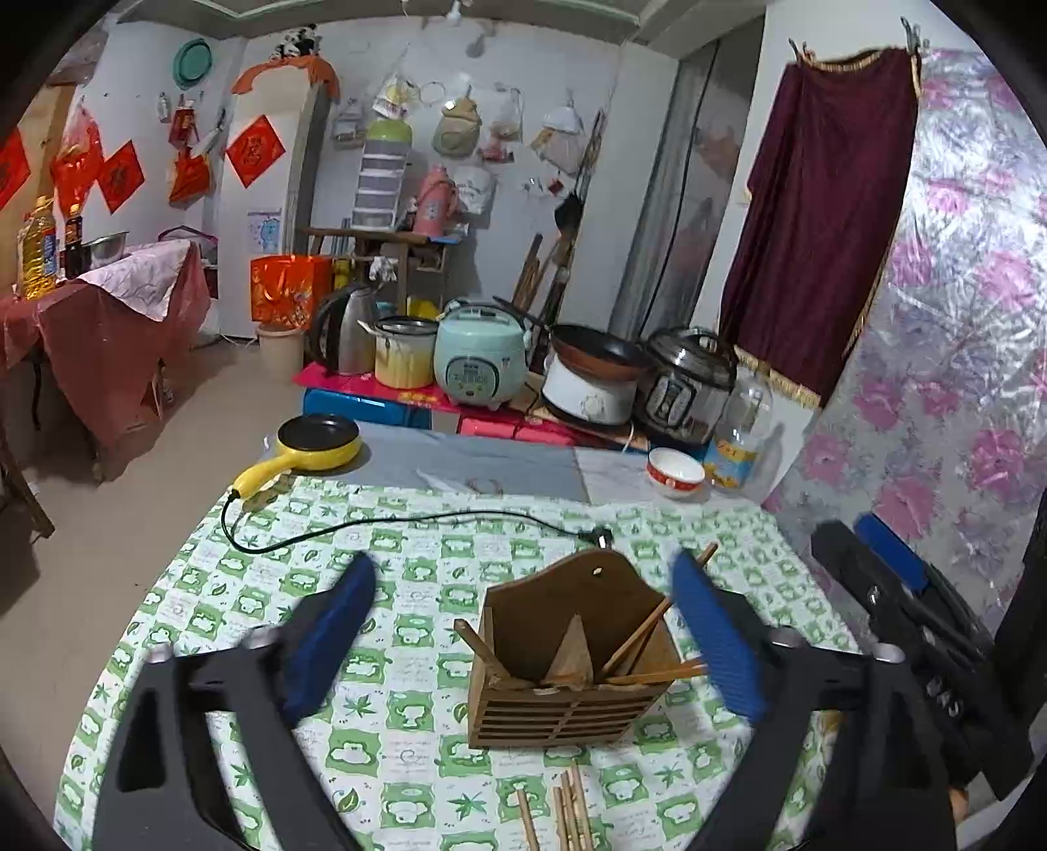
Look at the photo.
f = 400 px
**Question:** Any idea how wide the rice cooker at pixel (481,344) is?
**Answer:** Probably around 20.1 cm.

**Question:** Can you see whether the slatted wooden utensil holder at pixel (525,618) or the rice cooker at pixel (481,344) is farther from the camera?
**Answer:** The rice cooker is more distant.

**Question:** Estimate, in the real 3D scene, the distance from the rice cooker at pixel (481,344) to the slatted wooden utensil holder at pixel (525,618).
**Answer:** Roughly 64.1 cm in a straight line.

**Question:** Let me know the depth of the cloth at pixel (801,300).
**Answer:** Maybe 72.5 cm.

